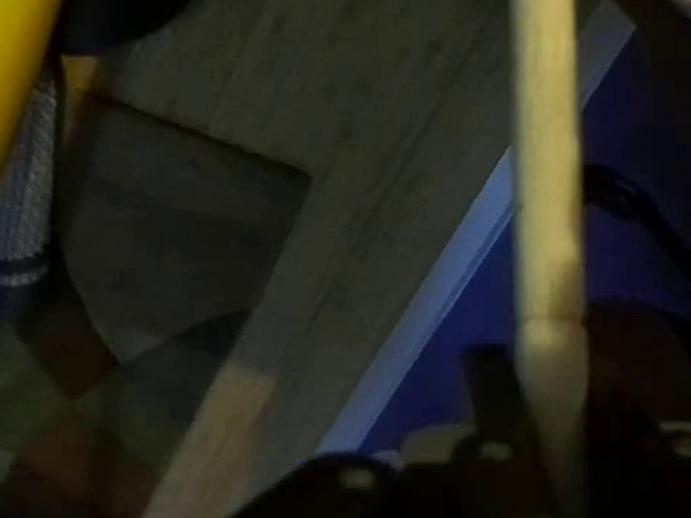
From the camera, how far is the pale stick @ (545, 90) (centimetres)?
16.3 cm

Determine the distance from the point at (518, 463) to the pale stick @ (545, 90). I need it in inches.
2.7 in

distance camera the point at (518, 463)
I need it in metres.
0.123 m

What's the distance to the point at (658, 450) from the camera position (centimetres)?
12.7 cm

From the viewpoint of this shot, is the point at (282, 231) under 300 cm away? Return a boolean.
true

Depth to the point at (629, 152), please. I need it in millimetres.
1040 mm

